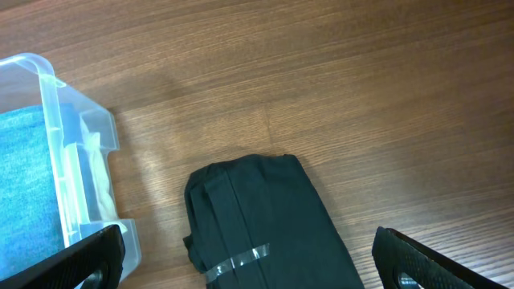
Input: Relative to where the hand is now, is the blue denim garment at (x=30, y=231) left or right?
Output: left
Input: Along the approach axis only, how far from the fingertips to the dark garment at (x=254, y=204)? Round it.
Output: 18 centimetres
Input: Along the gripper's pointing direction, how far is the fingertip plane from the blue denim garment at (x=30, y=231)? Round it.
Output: 13 centimetres
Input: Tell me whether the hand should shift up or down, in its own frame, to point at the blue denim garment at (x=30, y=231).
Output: down
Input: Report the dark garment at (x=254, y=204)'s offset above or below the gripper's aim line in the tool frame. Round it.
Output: down by 13 centimetres
